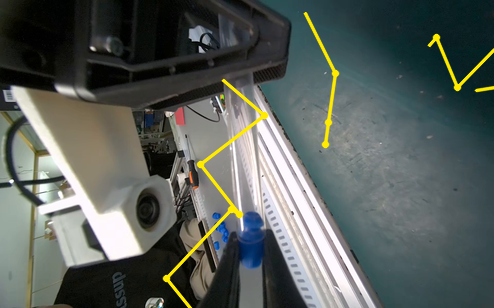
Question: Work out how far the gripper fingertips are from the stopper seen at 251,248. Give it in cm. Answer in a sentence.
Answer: The gap is 1.7 cm.

